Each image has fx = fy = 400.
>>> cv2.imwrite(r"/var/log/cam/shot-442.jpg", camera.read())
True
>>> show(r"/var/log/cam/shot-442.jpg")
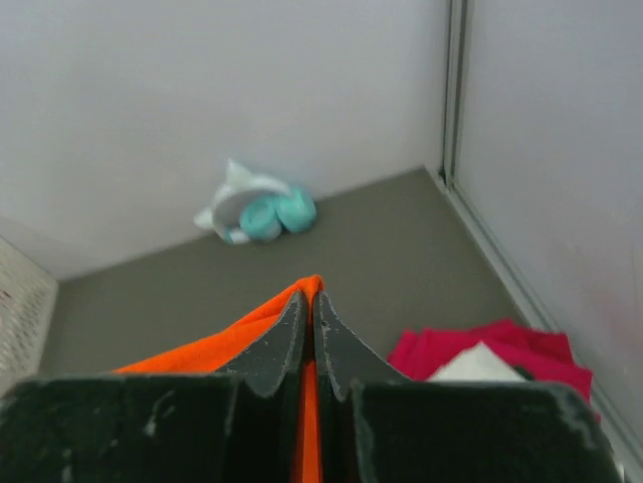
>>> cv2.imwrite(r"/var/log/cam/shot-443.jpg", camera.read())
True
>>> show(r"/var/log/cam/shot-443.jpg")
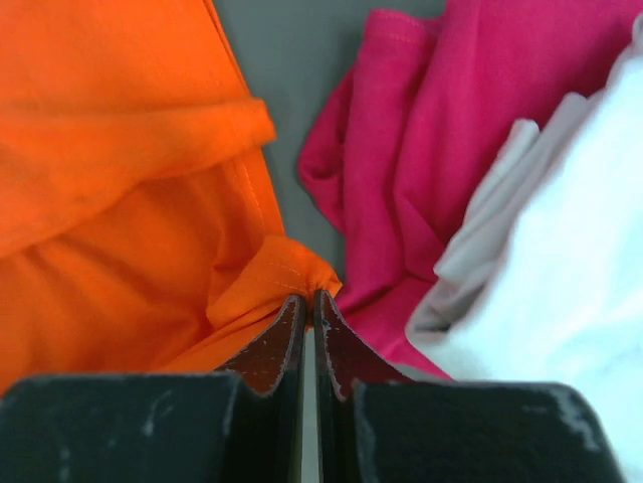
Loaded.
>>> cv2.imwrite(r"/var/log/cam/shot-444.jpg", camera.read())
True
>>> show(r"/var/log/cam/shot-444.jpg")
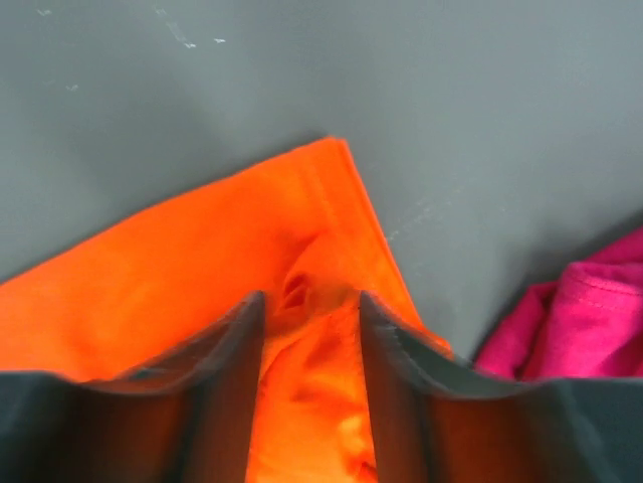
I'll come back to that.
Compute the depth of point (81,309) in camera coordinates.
16.7 cm
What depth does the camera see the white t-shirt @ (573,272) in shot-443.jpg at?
14.3 cm
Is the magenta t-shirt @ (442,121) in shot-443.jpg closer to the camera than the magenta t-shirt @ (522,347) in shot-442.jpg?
Yes
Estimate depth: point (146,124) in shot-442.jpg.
62.0 cm
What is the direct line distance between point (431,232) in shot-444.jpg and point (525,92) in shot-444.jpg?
7.5 cm
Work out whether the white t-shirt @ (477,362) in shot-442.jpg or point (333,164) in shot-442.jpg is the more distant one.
Point (333,164) in shot-442.jpg
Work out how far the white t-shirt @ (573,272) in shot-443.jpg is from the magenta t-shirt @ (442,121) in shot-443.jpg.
7.9 cm
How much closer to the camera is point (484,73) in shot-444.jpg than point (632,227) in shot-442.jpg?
23.2 cm
